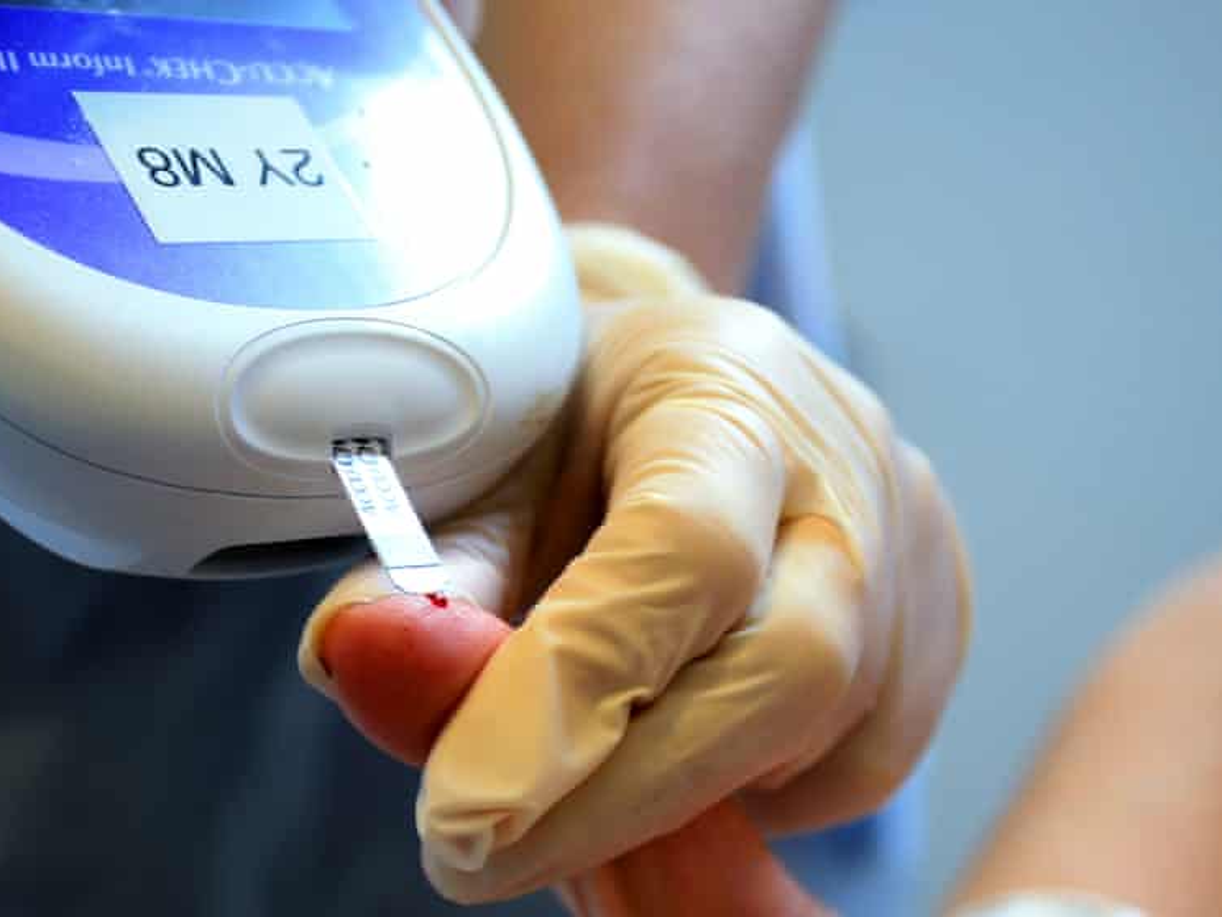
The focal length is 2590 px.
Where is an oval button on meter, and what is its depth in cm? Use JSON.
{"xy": [350, 395], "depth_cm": 30.4}
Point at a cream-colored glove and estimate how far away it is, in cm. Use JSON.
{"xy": [689, 597], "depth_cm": 28.9}
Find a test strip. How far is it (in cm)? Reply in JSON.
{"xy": [390, 516], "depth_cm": 30.0}
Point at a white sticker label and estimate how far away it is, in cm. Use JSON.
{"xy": [225, 168], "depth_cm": 32.4}
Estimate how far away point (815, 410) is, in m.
0.328
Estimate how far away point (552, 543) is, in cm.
33.8
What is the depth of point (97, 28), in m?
0.339
